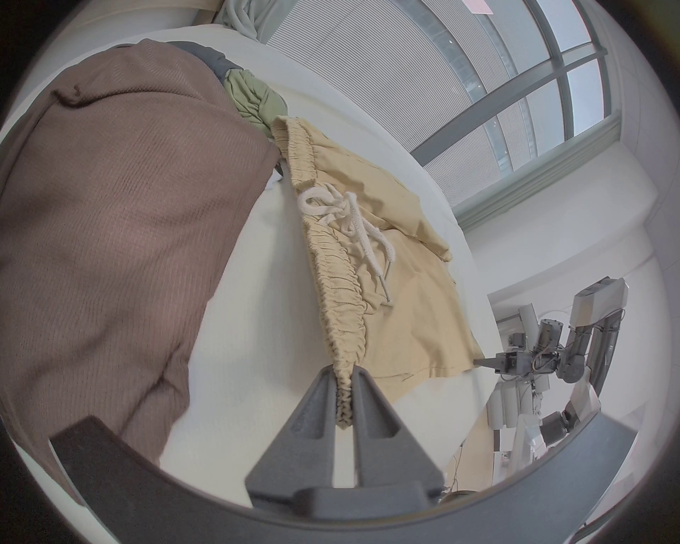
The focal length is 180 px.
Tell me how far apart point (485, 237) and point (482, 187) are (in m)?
0.529

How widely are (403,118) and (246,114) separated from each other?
1342 mm

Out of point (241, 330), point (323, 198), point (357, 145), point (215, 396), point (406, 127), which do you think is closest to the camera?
point (215, 396)

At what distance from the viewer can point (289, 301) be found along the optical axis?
0.142 meters

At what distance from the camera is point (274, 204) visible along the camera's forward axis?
0.169 m

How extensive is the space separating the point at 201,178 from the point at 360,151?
0.378 meters

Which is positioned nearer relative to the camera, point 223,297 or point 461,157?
point 223,297

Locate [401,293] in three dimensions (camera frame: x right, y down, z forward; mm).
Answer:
(74, 25, 215)

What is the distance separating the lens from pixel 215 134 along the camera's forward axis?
0.349 ft

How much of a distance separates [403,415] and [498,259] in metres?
2.116

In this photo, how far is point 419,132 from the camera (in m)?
1.111

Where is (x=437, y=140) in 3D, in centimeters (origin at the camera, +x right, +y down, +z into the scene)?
(73.7, -100.1, 110.0)

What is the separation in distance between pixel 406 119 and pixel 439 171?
0.521m

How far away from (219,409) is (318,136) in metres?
0.267

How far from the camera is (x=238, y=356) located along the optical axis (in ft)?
0.336

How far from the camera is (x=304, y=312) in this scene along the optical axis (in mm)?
147

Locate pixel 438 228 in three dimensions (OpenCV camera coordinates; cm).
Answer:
(34.5, -15.3, 58.7)

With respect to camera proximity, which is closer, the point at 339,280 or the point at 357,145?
the point at 339,280

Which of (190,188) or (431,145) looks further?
(431,145)

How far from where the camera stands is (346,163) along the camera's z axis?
0.647ft

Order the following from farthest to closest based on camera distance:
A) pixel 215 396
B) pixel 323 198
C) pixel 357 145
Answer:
1. pixel 357 145
2. pixel 323 198
3. pixel 215 396

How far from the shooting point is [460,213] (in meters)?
1.568

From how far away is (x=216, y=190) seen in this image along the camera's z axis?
111 millimetres
